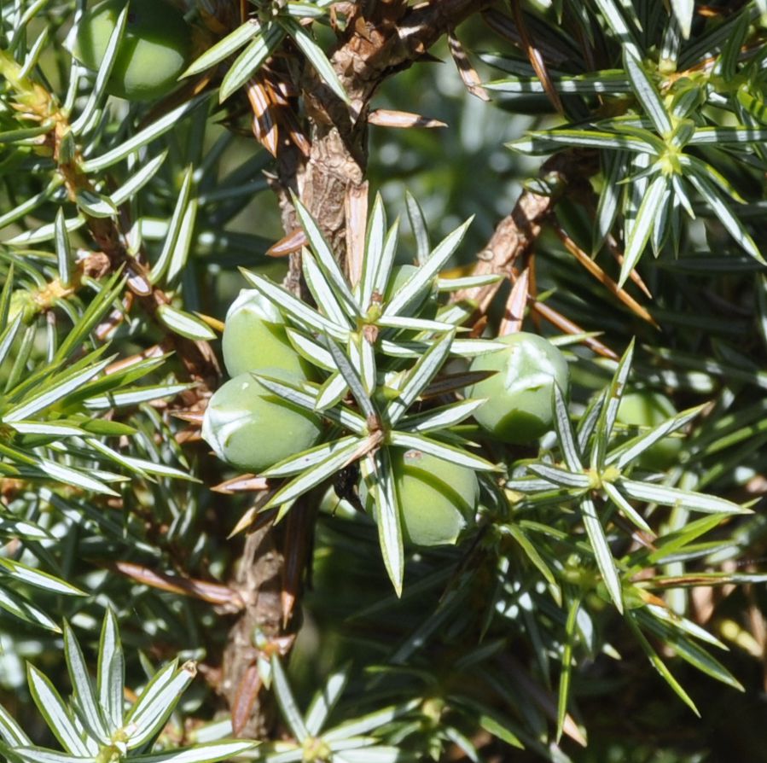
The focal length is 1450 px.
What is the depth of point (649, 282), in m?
0.149
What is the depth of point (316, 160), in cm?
12.3
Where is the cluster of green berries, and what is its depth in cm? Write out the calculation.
Pixel: (415, 470)
Endpoints: (215, 393), (548, 429)
Size in pixels = √((548 − 215)² + (429 − 393)²) = 335 px
Actual size ≈ 2.7 cm
Distance from the camera = focal length × actual size ÷ size in pixels = 1450 × 2.7 ÷ 335 = 11.7 cm
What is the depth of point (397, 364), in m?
0.120
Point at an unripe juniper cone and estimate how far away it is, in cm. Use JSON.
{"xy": [519, 387], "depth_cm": 11.9}
